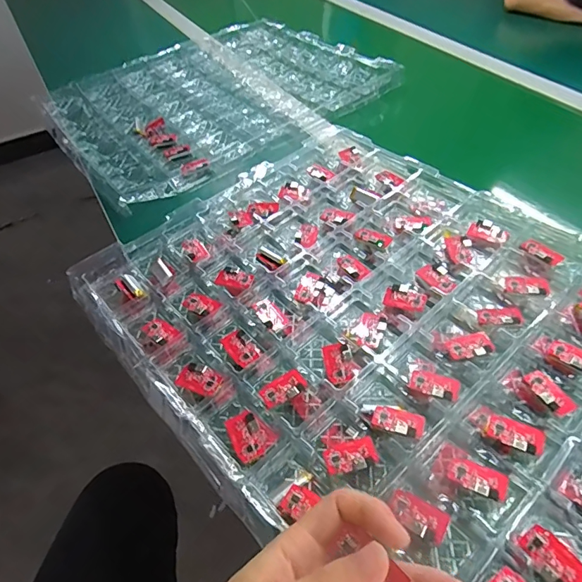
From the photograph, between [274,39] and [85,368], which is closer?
[274,39]

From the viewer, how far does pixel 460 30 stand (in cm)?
142.8

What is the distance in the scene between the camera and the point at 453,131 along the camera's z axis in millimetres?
1347

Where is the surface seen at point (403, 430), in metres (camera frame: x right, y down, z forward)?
(0.079, 0.098, 0.321)

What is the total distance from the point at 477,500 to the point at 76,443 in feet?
3.61

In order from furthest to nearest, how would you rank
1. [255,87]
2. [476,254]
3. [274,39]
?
1. [274,39]
2. [255,87]
3. [476,254]

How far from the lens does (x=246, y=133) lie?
64.5cm

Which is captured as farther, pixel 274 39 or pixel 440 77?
pixel 440 77

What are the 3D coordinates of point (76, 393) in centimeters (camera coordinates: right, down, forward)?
(-56.3, 26.9, 119.1)

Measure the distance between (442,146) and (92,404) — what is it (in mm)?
1231

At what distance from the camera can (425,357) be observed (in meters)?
0.38

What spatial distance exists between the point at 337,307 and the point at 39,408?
3.499 feet

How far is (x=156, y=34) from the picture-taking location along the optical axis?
1.14m

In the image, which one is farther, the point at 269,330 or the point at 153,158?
the point at 153,158

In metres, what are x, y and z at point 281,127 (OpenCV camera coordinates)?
(-0.013, -0.226, 0.630)

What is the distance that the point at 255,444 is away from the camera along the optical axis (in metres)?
0.32

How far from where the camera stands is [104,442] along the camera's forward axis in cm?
115.9

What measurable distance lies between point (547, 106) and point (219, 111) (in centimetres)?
99.0

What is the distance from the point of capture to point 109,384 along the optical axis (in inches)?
46.87

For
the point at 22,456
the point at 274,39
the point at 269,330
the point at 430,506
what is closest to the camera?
the point at 430,506

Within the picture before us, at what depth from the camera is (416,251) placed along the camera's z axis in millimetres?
450

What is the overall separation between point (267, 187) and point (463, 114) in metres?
1.04

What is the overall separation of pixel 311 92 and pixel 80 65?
616 mm
